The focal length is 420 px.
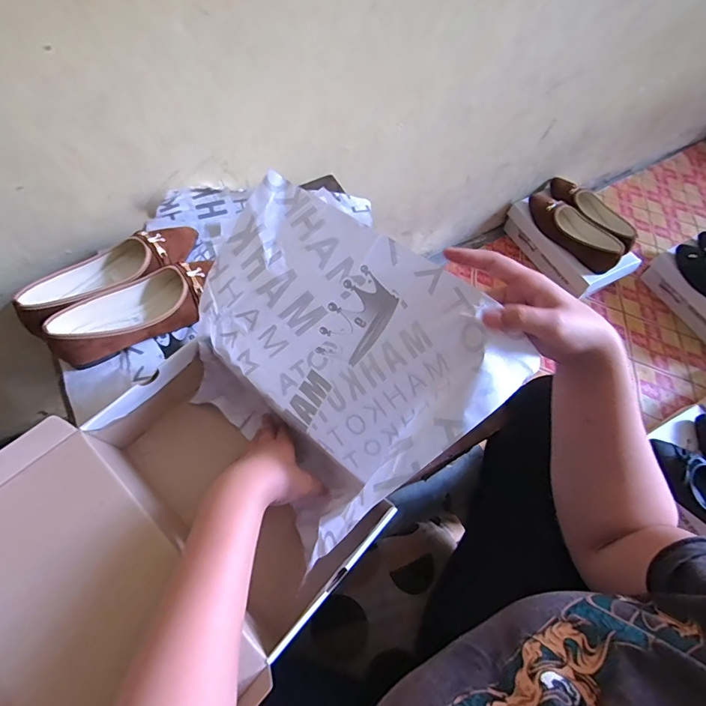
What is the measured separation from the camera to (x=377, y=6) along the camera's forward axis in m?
0.531

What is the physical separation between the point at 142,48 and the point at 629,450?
24.89 inches

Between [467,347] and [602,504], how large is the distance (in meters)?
0.196

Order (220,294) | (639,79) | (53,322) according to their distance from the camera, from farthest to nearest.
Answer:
(639,79) > (53,322) > (220,294)

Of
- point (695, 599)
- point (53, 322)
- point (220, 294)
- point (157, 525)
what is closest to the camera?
point (695, 599)

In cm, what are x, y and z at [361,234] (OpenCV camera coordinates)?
(0.8, -10.8, 38.4)

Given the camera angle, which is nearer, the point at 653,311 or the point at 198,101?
the point at 198,101

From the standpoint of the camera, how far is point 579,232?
99.6 cm

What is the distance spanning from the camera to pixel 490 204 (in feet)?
3.452

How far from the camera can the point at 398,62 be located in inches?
23.93

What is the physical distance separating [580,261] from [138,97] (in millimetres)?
944

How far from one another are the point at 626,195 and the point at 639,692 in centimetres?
138.4

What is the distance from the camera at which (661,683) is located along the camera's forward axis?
216mm

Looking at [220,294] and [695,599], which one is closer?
[695,599]

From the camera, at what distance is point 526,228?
1059 millimetres

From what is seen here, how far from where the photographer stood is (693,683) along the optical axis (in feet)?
0.687

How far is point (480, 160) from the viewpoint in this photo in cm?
87.9

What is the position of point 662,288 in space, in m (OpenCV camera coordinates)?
(0.796, -0.165, 1.080)

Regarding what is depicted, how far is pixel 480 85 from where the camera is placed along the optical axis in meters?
0.727

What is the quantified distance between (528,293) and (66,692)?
1.559 ft

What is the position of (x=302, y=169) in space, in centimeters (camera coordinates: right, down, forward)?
(-8.1, -29.3, 66.9)

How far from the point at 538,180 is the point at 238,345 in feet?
3.138

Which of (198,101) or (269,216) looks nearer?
(269,216)
